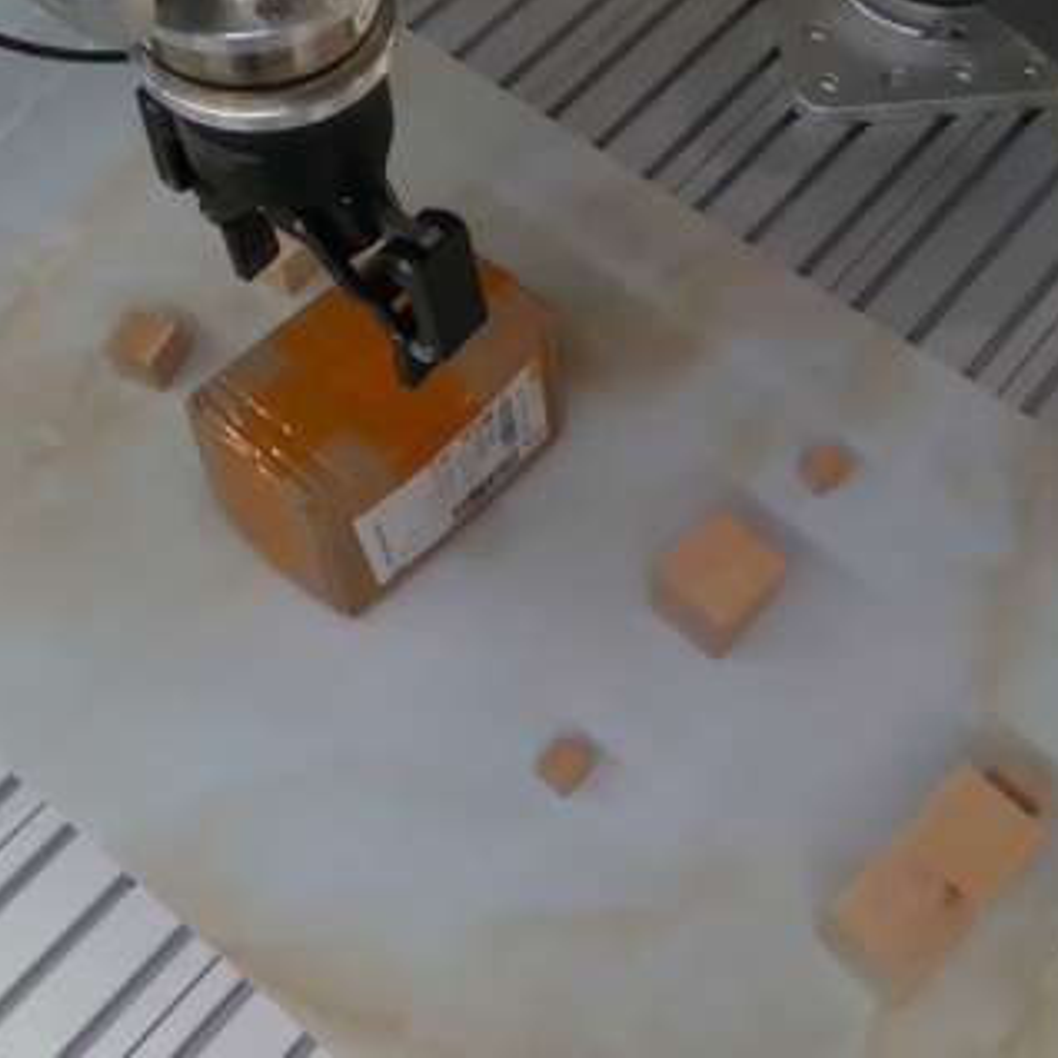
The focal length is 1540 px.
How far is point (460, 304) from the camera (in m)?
0.59
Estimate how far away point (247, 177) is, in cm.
52.1
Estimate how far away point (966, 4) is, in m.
0.99
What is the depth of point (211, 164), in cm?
52.3
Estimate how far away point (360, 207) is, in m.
0.55
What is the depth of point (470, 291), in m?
0.57
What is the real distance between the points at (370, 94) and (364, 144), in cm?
1.8
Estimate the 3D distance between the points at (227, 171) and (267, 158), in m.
0.02
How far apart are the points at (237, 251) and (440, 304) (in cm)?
12.6
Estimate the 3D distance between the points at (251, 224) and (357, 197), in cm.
11.4
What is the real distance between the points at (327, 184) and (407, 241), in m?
0.03
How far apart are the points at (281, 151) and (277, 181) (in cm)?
1.5
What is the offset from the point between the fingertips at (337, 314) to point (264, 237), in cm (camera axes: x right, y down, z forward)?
-3.1, -3.3, 0.2
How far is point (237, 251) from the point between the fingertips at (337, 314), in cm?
4.8
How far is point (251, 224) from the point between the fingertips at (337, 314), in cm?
5.1
